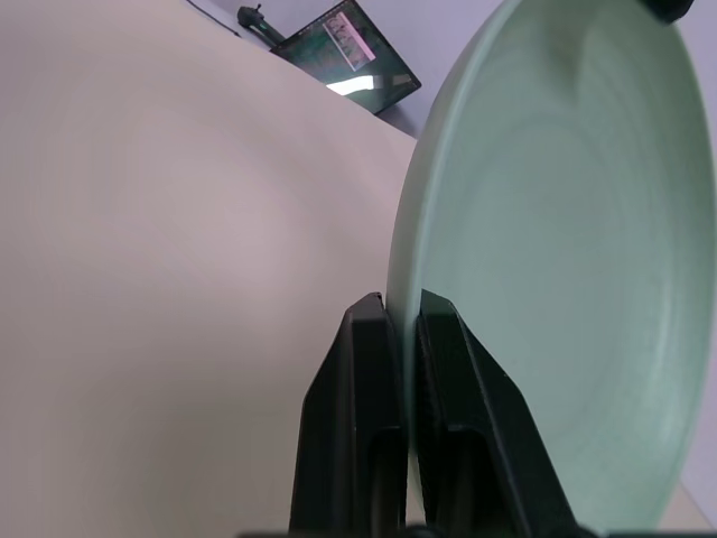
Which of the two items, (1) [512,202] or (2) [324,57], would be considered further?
(2) [324,57]

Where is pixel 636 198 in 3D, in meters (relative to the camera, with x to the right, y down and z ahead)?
(0.115, -0.029, 0.180)

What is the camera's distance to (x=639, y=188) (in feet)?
0.59

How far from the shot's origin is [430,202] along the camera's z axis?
0.252 ft

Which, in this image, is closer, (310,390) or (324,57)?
(310,390)

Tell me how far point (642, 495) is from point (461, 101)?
0.17 meters

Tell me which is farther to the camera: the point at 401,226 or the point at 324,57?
the point at 324,57

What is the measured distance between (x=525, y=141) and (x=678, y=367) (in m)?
0.13

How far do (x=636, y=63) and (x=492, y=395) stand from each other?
0.489 feet

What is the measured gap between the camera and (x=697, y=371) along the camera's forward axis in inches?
7.44

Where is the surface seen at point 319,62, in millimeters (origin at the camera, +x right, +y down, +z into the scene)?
(-68, -403, 857)

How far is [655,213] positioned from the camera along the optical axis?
0.607ft

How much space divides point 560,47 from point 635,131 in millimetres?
59

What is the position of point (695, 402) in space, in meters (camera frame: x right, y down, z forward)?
(0.143, 0.056, 0.185)

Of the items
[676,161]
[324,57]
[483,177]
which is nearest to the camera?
[483,177]

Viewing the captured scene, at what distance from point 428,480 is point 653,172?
172 mm

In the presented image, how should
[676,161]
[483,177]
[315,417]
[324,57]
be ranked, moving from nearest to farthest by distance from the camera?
[315,417] < [483,177] < [676,161] < [324,57]

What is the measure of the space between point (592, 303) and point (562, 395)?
38 millimetres

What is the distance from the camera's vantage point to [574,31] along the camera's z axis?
0.443ft

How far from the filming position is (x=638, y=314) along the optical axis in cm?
18.8

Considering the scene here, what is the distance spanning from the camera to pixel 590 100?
152 mm

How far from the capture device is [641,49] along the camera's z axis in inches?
5.97

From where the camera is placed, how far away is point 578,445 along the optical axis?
6.37 inches
